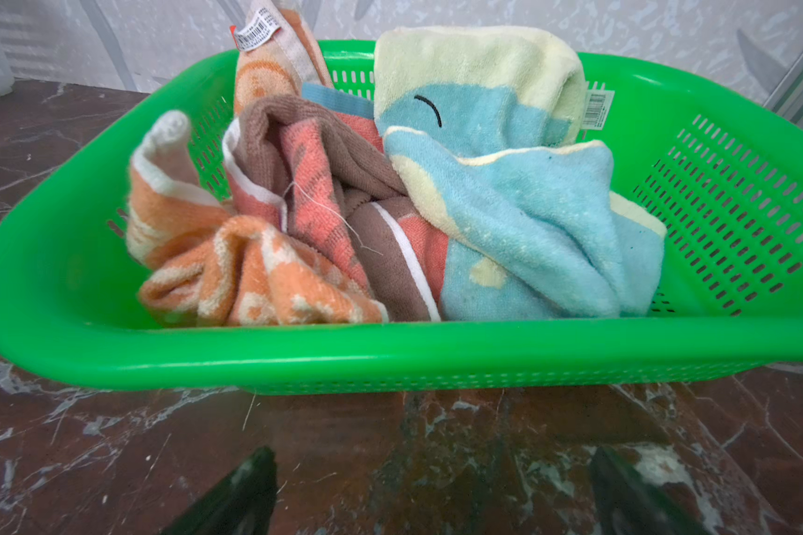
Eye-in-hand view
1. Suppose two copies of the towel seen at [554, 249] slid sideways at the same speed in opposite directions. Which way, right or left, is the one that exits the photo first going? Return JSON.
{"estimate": "right"}
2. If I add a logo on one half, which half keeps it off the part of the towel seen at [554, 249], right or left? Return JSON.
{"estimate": "left"}
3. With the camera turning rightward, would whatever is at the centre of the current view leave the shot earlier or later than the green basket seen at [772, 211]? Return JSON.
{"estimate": "earlier"}
